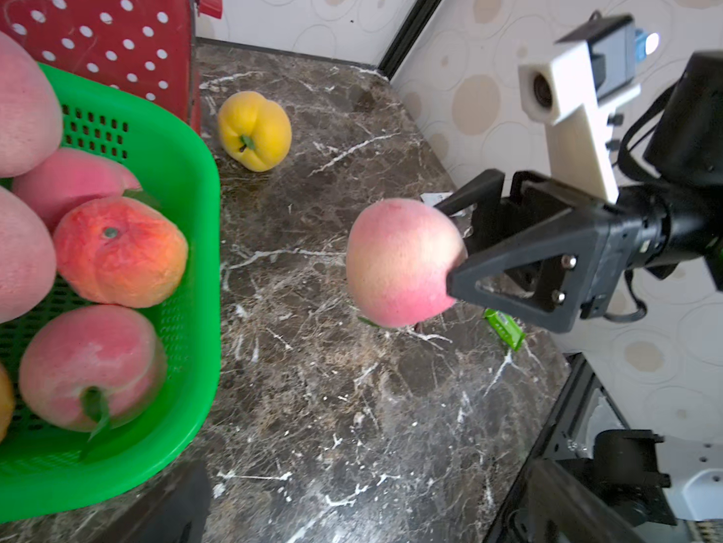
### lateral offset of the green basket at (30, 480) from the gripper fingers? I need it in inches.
6.1 to the left

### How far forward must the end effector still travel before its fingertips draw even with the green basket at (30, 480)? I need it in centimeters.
3.8

